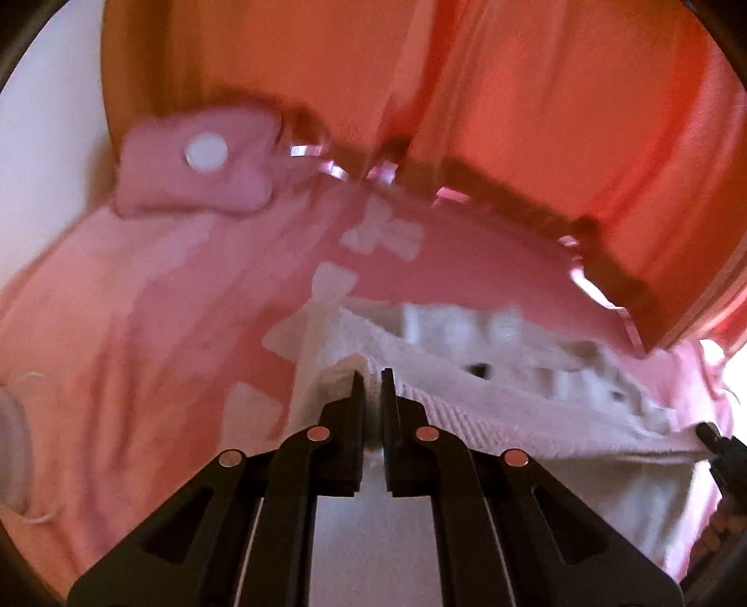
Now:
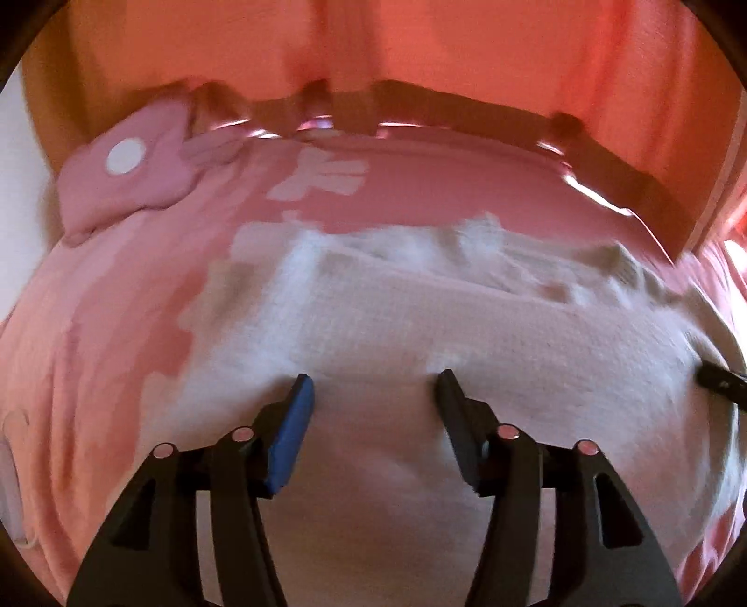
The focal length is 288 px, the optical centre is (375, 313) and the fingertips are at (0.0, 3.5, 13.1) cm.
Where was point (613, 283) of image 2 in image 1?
[590, 372]
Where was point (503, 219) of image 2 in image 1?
[520, 306]
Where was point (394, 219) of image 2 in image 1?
[442, 291]
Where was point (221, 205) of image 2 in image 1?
[299, 236]
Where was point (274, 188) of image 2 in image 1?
[346, 234]
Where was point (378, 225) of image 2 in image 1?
[431, 294]
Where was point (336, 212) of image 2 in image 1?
[398, 274]
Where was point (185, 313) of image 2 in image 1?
[272, 335]
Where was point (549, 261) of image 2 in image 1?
[548, 349]
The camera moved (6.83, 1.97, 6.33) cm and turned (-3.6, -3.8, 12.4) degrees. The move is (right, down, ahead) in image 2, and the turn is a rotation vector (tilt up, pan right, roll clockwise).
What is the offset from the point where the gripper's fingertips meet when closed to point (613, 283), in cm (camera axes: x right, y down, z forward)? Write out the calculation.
Same point in image 1: (590, 372)
Lens distortion: too large to triangulate
Depth ≈ 18.4 cm
Right of the camera ≈ 20.5 cm
Down from the camera ≈ -2.6 cm
Offset = (right, down, depth) − fingertips = (20.5, -2.6, 18.4) − (0.0, 3.5, 13.1) = (20.5, -6.1, 5.3) cm
Between the fingers? no
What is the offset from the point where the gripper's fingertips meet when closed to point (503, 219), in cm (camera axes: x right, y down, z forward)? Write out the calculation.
Same point in image 1: (520, 306)
Lens distortion: too large to triangulate
Depth ≈ 23.8 cm
Right of the camera ≈ 11.9 cm
Down from the camera ≈ -8.8 cm
Offset = (right, down, depth) − fingertips = (11.9, -8.8, 23.8) − (0.0, 3.5, 13.1) = (11.9, -12.3, 10.7) cm
Between the fingers? no
